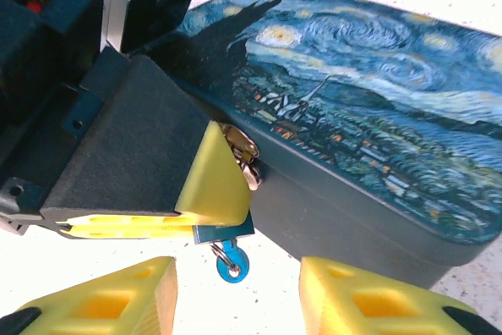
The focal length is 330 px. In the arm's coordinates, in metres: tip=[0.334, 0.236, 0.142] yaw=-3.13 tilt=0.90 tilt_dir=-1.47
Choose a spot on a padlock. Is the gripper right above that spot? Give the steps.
Padlock: pixel (221, 233)
Going straight down, the gripper lands at: (262, 290)
Gap right in the image ≈ -0.010 m
Gap up in the image ≈ 0.017 m
Image right, in the arm's axes = (cos(yaw), sin(yaw)) = (cos(-3.13), sin(-3.13)) = (-1.000, -0.012)
Image up, in the arm's axes = (-sin(yaw), cos(yaw)) = (0.012, -1.000)
Move = gap right · image right + gap up · image up = -0.010 · (-1.000, -0.012) + 0.017 · (0.012, -1.000) = (0.010, -0.017) m
Target = tip + move = (0.334, 0.236) + (0.010, -0.017) = (0.344, 0.219) m
Length of the move = √(0.010² + (-0.017)²) = 0.01972 m
Lined up (within 0.02 m)? 0.01972 < 0.02, so yes
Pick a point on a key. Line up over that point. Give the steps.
Key: pixel (231, 263)
Going straight down, the gripper lands at: (262, 290)
Gap right in the image ≈ -0.008 m
Gap up in the image ≈ 0.008 m
Image right, in the arm's axes = (cos(yaw), sin(yaw)) = (cos(-3.13), sin(-3.13)) = (-1.000, -0.012)
Image up, in the arm's axes = (-sin(yaw), cos(yaw)) = (0.012, -1.000)
Move = gap right · image right + gap up · image up = -0.008 · (-1.000, -0.012) + 0.008 · (0.012, -1.000) = (0.008, -0.008) m
Target = tip + move = (0.334, 0.236) + (0.008, -0.008) = (0.342, 0.228) m
Length of the move = √(0.008² + (-0.008)²) = 0.011 m
Lined up already (within 0.02 m)? 0.011 < 0.02, so yes
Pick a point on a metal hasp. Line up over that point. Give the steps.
Metal hasp: pixel (242, 151)
Going straight down, the gripper lands at: (262, 290)
Gap right in the image ≈ -0.001 m
Gap up in the image ≈ 0.052 m
Image right, in the arm's axes = (cos(yaw), sin(yaw)) = (cos(-3.13), sin(-3.13)) = (-1.000, -0.012)
Image up, in the arm's axes = (-sin(yaw), cos(yaw)) = (0.012, -1.000)
Move = gap right · image right + gap up · image up = -0.001 · (-1.000, -0.012) + 0.052 · (0.012, -1.000) = (0.002, -0.052) m
Target = tip + move = (0.334, 0.236) + (0.002, -0.052) = (0.336, 0.184) m
Length of the move = √(0.002² + (-0.052)²) = 0.052 m
Lined up already (within 0.02 m)? 0.052 ≥ 0.02, so no
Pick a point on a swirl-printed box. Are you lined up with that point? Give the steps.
Swirl-printed box: pixel (367, 112)
Going straight down, the gripper lands at: (262, 290)
Gap right in the image ≈ 0.050 m
Gap up in the image ≈ 0.060 m
Image right, in the arm's axes = (cos(yaw), sin(yaw)) = (cos(-3.13), sin(-3.13)) = (-1.000, -0.012)
Image up, in the arm's axes = (-sin(yaw), cos(yaw)) = (0.012, -1.000)
Move = gap right · image right + gap up · image up = 0.050 · (-1.000, -0.012) + 0.060 · (0.012, -1.000) = (-0.049, -0.061) m
Target = tip + move = (0.334, 0.236) + (-0.049, -0.061) = (0.285, 0.175) m
Length of the move = √((-0.049)² + (-0.061)²) = 0.078 m
Lined up (within 0.02 m)? 0.078 ≥ 0.02, so no
